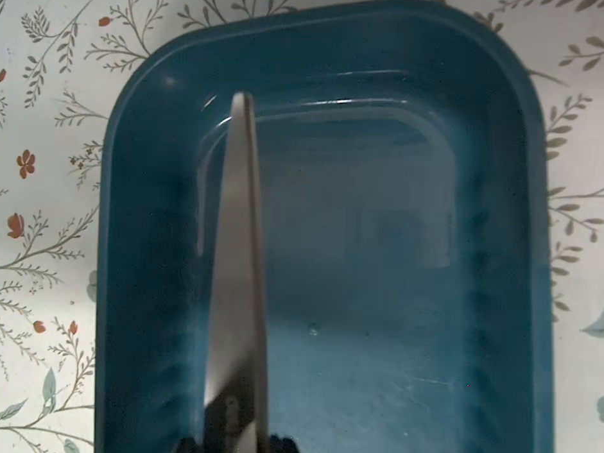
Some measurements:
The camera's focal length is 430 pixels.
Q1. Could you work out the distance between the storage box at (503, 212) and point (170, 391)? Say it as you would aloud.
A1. one hundred seventy-three millimetres

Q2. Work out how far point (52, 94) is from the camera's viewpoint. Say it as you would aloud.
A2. two hundred fifty-seven millimetres

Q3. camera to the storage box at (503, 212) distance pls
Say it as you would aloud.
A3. one hundred seventy millimetres

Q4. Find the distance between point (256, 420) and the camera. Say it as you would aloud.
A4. eighty millimetres

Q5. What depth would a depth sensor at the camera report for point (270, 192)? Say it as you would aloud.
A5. two hundred twenty-six millimetres

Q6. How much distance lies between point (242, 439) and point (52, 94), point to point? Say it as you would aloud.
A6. two hundred fifty-nine millimetres

